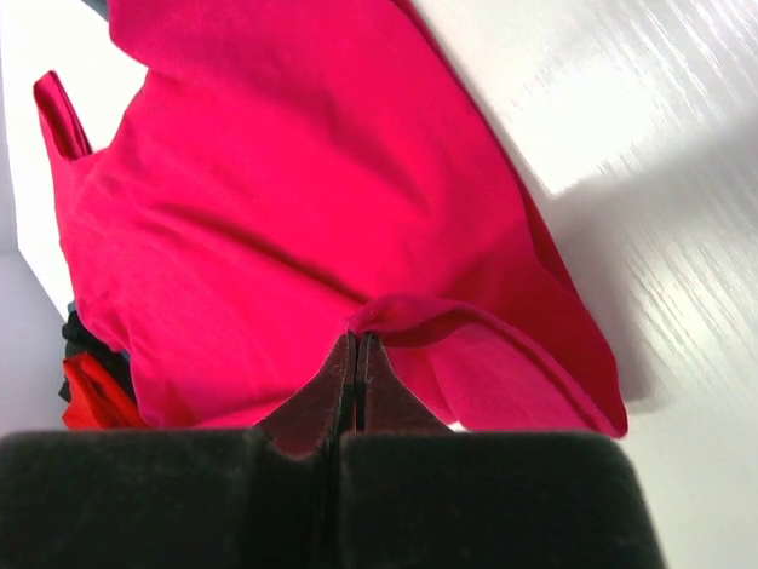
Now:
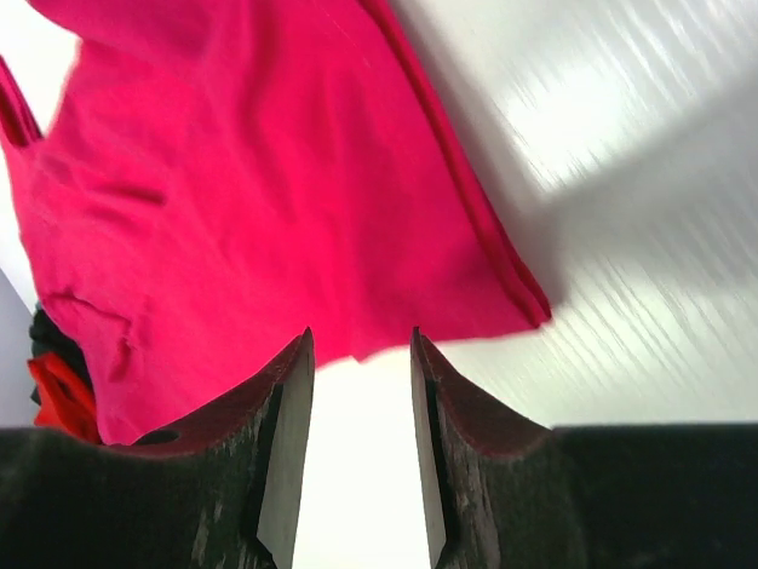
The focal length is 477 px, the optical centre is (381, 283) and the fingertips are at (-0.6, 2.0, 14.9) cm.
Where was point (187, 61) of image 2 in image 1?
[261, 101]
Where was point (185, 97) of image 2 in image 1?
[254, 130]
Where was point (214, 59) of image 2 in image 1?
[288, 101]
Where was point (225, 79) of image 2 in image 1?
[298, 118]
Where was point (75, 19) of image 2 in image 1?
[155, 59]
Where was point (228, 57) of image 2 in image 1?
[301, 99]
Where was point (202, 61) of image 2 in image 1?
[276, 101]
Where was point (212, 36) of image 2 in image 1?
[286, 80]
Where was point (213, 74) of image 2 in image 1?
[286, 114]
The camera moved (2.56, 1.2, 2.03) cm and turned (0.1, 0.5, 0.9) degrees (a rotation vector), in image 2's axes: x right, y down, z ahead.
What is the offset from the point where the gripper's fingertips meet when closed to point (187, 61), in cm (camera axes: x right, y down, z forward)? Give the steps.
In image 1: (261, 101)
Lens distortion: small
With the camera's turn undone = (261, 101) rotated by (-0.1, -0.5, -0.9) degrees = (254, 103)
Shift in x = 254 − 187 = 67 px
Pixels from centre = 254 − 381 = -127 px
Depth = (focal length × move right − pixels from centre × move ahead) / shift = (477 × 2.56 − (-127) × 2.03) / 67 = (1221.12 − (-257.81)) / 67 = 1478.93 / 67 = 22.1 cm
Right of the camera ≈ -9.1 cm
Down from the camera ≈ -10.4 cm
Offset = (right, down, depth) − fingertips = (-9.1, -10.4, 22.1) − (-0.6, 2.0, 14.9) = (-8.5, -12.4, 7.2) cm
If I closed now, would that point be between the fingertips? no
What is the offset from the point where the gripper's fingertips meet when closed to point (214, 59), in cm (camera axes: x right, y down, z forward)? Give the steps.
In image 1: (288, 101)
Lens distortion: small
With the camera's turn undone = (288, 101) rotated by (-0.1, -0.5, -0.9) degrees = (281, 103)
Shift in x = 281 − 214 = 67 px
Pixels from centre = 281 − 381 = -100 px
Depth = (focal length × move right − pixels from centre × move ahead) / shift = (477 × 2.56 − (-100) × 2.03) / 67 = (1221.12 − (-203)) / 67 = 1424.12 / 67 = 21.3 cm
Right of the camera ≈ -7.5 cm
Down from the camera ≈ -10.1 cm
Offset = (right, down, depth) − fingertips = (-7.5, -10.1, 21.3) − (-0.6, 2.0, 14.9) = (-6.9, -12.1, 6.4) cm
If I closed now, would that point be between the fingertips? no
